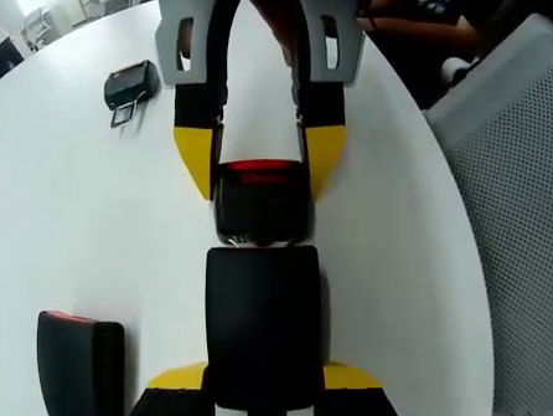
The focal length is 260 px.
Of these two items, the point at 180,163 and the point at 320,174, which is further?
the point at 180,163

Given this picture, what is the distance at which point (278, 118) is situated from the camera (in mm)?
189

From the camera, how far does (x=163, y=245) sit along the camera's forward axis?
5.48 inches

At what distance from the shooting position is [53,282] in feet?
0.40

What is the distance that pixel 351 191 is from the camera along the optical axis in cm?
16.0

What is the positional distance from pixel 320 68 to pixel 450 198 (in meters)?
0.13

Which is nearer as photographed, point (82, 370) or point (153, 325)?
point (82, 370)

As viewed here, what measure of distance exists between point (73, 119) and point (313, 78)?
0.24m

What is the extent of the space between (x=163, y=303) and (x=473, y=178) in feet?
0.84

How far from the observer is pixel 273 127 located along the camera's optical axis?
0.18 meters

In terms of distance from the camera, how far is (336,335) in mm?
119

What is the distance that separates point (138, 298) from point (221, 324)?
2.36 inches

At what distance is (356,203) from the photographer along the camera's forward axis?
0.512 feet

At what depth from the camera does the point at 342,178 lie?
0.540 ft

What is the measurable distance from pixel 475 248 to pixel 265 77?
216mm

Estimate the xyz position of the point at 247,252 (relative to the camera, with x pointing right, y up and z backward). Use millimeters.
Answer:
(-12, -19, -108)

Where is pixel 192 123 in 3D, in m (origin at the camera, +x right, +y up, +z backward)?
(-0.041, 0.043, -0.121)

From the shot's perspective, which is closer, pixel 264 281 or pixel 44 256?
pixel 264 281

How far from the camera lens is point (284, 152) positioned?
0.17 meters

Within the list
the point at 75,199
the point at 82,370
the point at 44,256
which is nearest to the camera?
the point at 82,370

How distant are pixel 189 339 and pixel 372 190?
13.9 centimetres

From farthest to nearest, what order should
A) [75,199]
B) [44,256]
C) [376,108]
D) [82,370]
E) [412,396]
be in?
[376,108]
[75,199]
[44,256]
[412,396]
[82,370]

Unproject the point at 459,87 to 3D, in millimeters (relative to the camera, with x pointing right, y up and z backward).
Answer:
(171, 118, -184)
